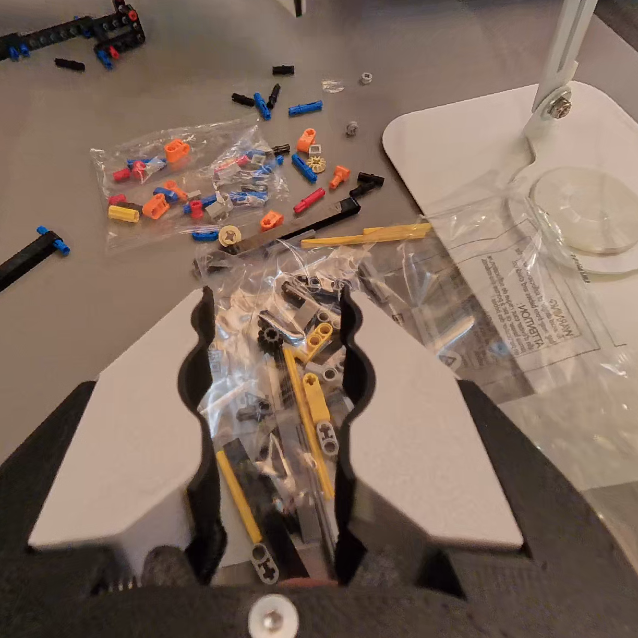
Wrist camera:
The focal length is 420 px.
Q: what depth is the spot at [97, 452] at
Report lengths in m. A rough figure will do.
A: 0.07 m
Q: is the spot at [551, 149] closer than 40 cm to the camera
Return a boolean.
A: True
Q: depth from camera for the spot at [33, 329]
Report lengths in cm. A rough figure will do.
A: 20 cm
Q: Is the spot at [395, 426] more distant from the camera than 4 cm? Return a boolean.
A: True
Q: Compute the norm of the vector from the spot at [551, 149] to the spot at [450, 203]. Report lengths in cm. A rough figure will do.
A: 8 cm
